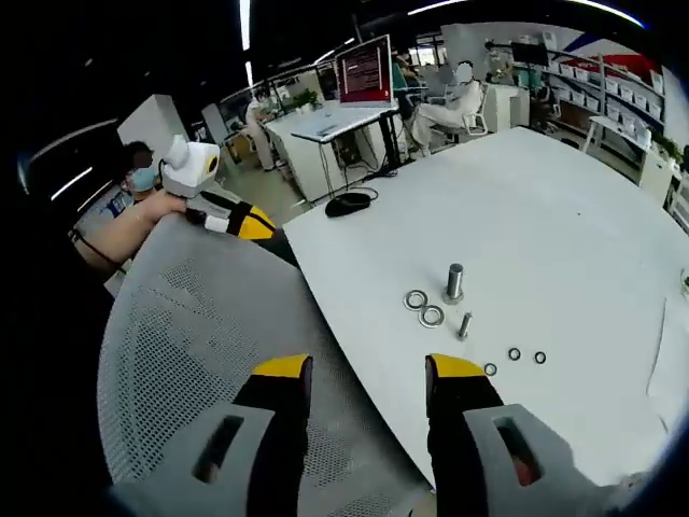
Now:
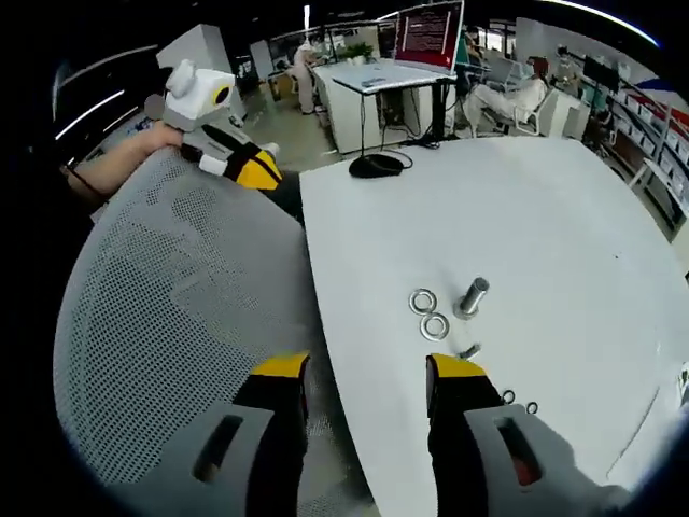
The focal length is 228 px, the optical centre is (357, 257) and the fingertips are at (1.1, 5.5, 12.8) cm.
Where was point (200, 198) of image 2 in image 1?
[209, 255]
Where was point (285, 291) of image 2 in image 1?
[298, 323]
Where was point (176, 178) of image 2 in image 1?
[184, 239]
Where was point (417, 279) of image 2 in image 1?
[406, 284]
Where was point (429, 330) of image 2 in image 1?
[427, 320]
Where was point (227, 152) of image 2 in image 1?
[226, 211]
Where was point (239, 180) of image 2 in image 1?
[240, 234]
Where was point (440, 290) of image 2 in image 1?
[428, 287]
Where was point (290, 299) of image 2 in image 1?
[302, 334]
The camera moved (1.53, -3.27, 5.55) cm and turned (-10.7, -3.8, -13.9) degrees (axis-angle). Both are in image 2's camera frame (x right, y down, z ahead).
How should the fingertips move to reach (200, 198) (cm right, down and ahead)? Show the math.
In image 1: (209, 255)
Lens distortion: too large to triangulate
Depth by eye ≈ 21.7 cm
Right of the camera ≈ -18.6 cm
Down from the camera ≈ -7.0 cm
Offset = (right, down, depth) - fingertips = (-18.6, -7.0, 21.7) - (1.1, 5.5, 12.8) = (-19.7, -12.5, 8.9) cm
Between the fingers? no
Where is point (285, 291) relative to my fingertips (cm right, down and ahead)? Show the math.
In image 1: (298, 323)
Lens distortion: small
Corrected for the turn = (298, 323) rotated by (10.7, 3.8, 13.9) degrees = (307, 265)
Disparity in y = 265 - 291 = -26 px
Pixels from centre = 265 - 257 = 8 px
Depth = (focal length * move down - pixels from centre * move ahead) / disparity = (228 * (-3.27) - 8 * 5.55) / (-26) = (-745.56 - 44.4) / (-26) = -789.96 / (-26) = 30.4 cm
Right of the camera ≈ -10.0 cm
Down from the camera ≈ 4.6 cm
Offset = (right, down, depth) - fingertips = (-10.0, 4.6, 30.4) - (1.1, 5.5, 12.8) = (-11.1, -0.9, 17.6) cm
Between the fingers? no
